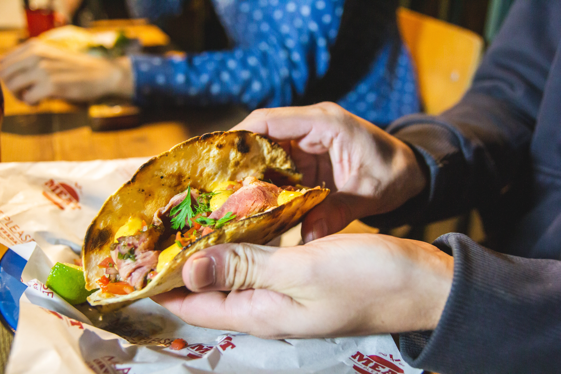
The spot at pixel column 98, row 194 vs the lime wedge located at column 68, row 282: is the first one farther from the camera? yes
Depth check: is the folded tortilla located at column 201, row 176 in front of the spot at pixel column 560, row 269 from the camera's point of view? no
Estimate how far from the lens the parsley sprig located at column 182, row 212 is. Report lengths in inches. about 12.0 inches
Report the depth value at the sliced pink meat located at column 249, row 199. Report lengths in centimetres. about 29.9 centimetres
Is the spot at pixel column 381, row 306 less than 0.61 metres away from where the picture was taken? yes
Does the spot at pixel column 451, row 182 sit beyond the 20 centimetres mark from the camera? yes
